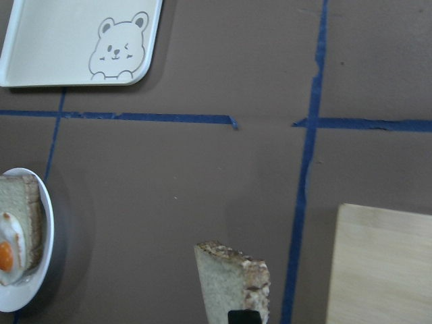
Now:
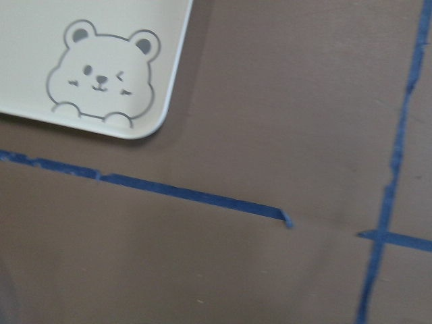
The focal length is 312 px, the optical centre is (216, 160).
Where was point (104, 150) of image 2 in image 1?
[118, 98]
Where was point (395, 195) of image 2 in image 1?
[322, 84]
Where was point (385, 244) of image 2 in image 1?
[317, 129]
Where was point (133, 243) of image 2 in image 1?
[134, 159]
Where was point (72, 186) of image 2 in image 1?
[101, 126]
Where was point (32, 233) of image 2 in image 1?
[80, 162]
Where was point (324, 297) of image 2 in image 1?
[265, 182]
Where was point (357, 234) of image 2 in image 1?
[292, 125]
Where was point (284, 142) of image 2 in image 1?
[231, 63]
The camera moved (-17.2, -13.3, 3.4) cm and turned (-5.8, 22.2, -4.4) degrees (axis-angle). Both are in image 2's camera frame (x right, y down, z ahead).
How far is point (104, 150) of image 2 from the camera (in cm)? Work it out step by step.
In image 1: (118, 98)
Lens distortion: small
With the camera's turn undone = (118, 98) rotated by (5.8, -22.2, 4.4) degrees = (-40, 30)
Shift in x = -40 - 104 = -144 px
Pixels from centre = -40 - 216 = -256 px
Depth = (focal length * move right - pixels from centre * move ahead) / shift = (312 * (-17.2) - (-256) * 3.4) / (-144) = (-5366.4 - (-870.4)) / (-144) = -4496 / (-144) = 31.2 cm
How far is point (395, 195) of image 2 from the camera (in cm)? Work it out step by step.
In image 1: (322, 84)
Lens distortion: small
With the camera's turn undone = (322, 84) rotated by (5.8, -22.2, 4.4) degrees = (205, 58)
Shift in x = 205 - 395 = -190 px
Pixels from centre = 205 - 216 = -11 px
Depth = (focal length * move right - pixels from centre * move ahead) / shift = (312 * (-17.2) - (-11) * 3.4) / (-190) = (-5366.4 - (-37.4)) / (-190) = -5329 / (-190) = 28.0 cm
